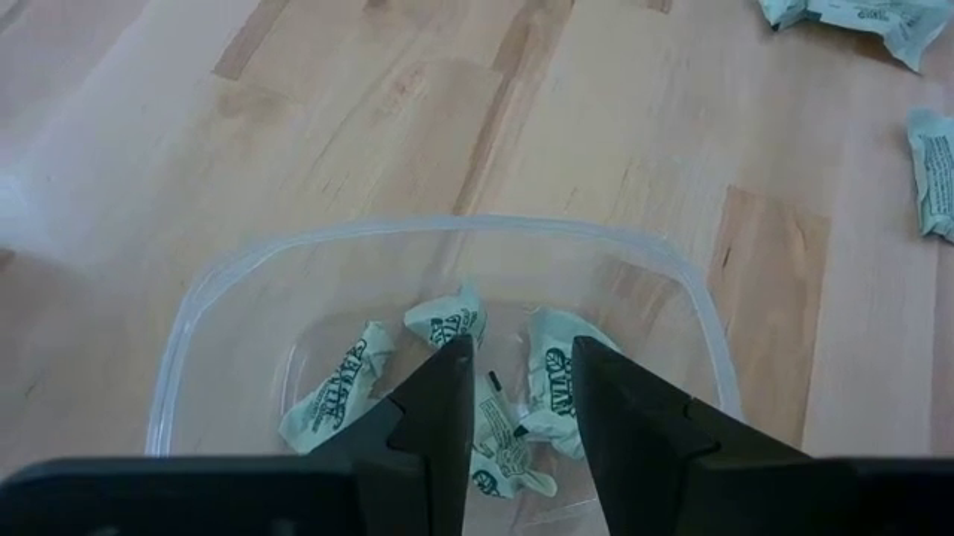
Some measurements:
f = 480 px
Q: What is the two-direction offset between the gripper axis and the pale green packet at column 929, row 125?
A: right by 184 millimetres; up by 44 millimetres
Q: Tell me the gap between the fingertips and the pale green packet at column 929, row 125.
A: roughly 225 millimetres
